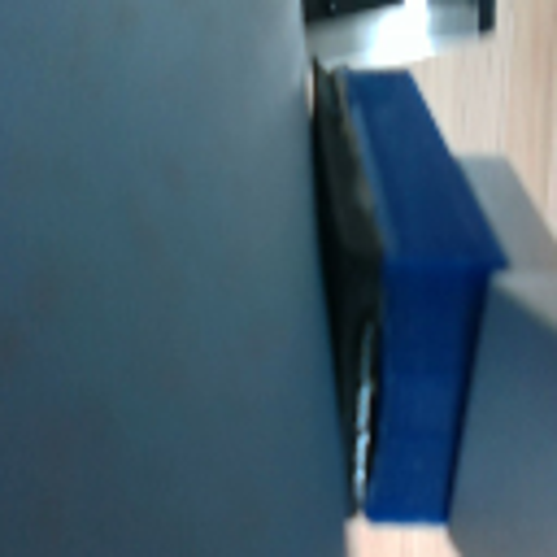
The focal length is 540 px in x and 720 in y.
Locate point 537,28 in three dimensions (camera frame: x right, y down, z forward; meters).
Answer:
(0.222, -0.160, 0.465)

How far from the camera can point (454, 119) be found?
0.485 meters

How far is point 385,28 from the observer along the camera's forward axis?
0.314 m

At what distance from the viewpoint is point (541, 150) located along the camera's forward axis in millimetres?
499

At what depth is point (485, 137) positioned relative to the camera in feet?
1.611

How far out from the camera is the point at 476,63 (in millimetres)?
472

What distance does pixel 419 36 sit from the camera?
31.6cm

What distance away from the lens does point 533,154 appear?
50.1 cm

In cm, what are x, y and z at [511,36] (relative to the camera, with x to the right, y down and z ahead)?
(19.9, -15.4, 46.6)

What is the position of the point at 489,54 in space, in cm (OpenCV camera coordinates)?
(18.3, -14.5, 47.1)

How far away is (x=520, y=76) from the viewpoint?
0.477m

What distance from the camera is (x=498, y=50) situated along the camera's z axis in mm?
470
